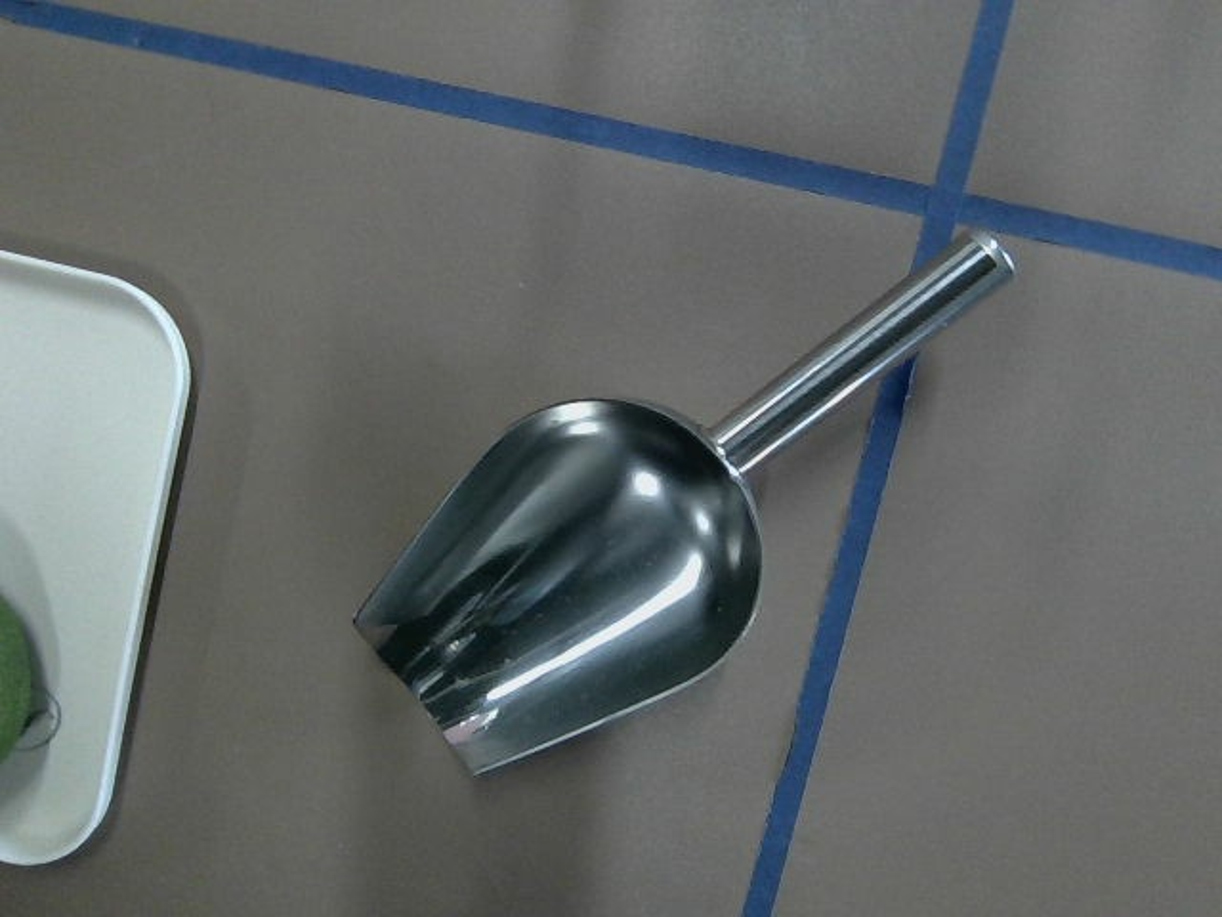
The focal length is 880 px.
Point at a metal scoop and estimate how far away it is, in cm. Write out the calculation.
Position in the image: (573, 574)
Edge pixels: (419, 700), (995, 243)
Size in pixels = sqrt((995 - 419)^2 + (700 - 243)^2) = 735 px
Physical size: about 23.0 cm
Distance from the camera = focal length * physical size / size in pixels = 880 * 23.0 / 735 = 27.5 cm
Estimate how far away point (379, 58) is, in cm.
30.3
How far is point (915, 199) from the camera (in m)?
0.29
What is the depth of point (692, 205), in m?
0.30
